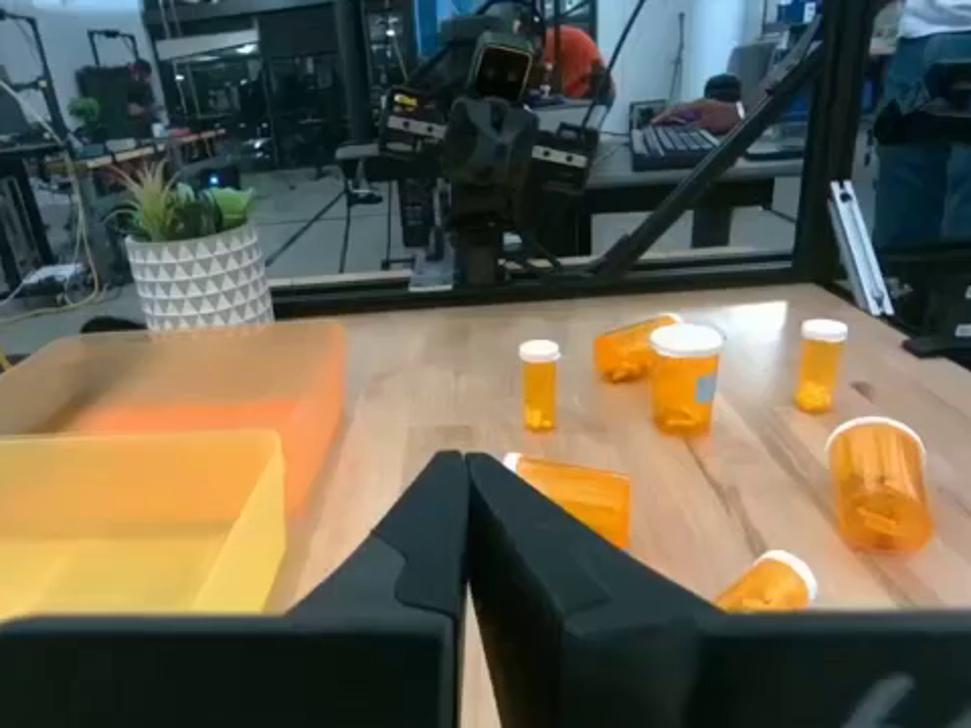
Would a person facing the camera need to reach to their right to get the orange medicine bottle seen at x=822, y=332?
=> No
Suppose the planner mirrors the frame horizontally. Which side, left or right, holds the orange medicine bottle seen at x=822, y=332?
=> Left
